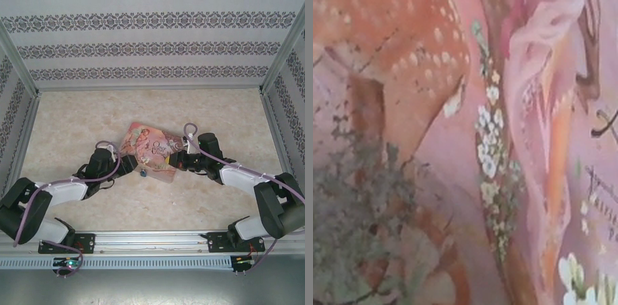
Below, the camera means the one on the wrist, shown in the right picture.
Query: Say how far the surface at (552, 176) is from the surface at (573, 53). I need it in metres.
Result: 0.033 m
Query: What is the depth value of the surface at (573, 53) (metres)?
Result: 0.130 m
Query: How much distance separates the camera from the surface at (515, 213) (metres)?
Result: 0.099 m
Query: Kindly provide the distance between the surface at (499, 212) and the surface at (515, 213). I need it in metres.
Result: 0.006 m
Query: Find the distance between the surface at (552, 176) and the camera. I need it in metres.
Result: 0.114 m
